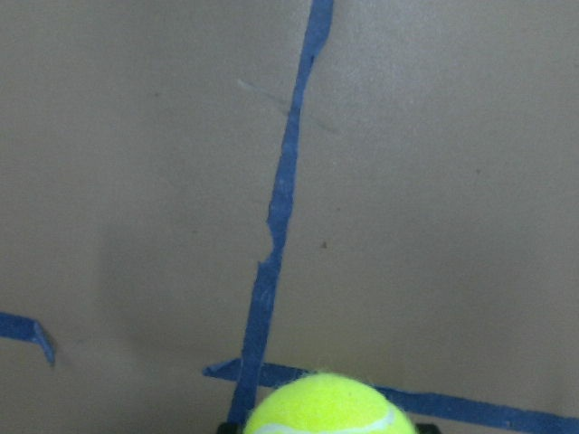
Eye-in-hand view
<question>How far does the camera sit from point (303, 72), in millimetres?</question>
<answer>210 millimetres</answer>
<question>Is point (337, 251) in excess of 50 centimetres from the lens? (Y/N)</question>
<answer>N</answer>
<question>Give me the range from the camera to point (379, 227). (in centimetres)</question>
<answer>20.7 centimetres</answer>
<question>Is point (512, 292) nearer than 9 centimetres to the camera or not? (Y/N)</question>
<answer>N</answer>
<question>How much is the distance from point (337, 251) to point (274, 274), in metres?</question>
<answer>0.033 metres</answer>
